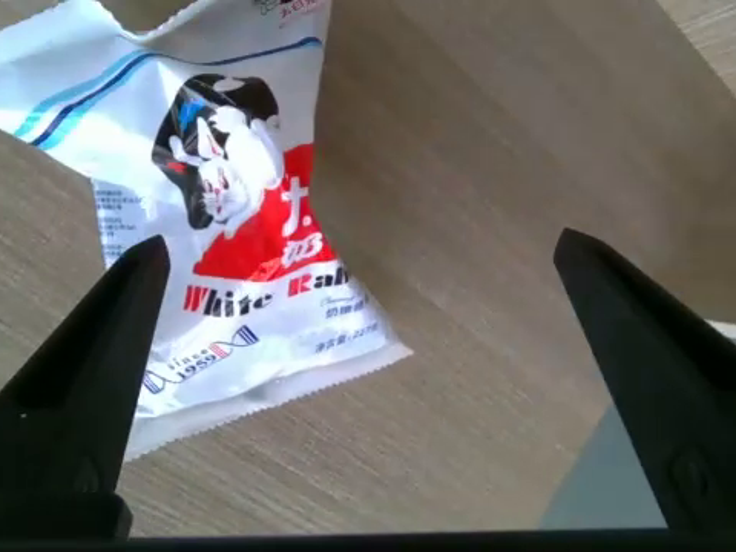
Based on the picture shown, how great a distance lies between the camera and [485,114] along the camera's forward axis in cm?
28.6

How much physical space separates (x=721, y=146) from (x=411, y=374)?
262 mm

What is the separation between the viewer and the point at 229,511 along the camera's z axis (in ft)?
0.78

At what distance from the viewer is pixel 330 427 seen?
0.26 meters

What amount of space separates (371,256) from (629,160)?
0.18 metres

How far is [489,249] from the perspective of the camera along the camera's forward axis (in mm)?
291

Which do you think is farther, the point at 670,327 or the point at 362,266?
the point at 362,266

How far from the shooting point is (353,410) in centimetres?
26.2

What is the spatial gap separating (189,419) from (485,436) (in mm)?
168

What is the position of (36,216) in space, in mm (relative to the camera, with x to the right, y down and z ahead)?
(-143, -25, 202)

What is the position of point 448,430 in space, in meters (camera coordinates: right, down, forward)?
(0.044, 0.086, 0.284)

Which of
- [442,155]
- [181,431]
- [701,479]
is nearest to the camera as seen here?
[701,479]

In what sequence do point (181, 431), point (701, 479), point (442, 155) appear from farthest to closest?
point (442, 155) → point (181, 431) → point (701, 479)

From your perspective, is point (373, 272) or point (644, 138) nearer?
point (373, 272)

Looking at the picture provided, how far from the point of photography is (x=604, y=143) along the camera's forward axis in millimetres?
319

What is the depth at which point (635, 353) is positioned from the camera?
9.8 cm

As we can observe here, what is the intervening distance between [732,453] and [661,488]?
18 mm

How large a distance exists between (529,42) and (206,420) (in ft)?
0.87

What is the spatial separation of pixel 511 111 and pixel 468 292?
0.10 metres

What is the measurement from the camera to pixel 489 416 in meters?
0.29

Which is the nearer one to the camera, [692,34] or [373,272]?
[373,272]

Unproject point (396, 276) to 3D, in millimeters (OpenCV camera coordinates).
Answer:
(14, 1, 269)

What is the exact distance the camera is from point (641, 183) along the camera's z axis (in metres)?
0.33
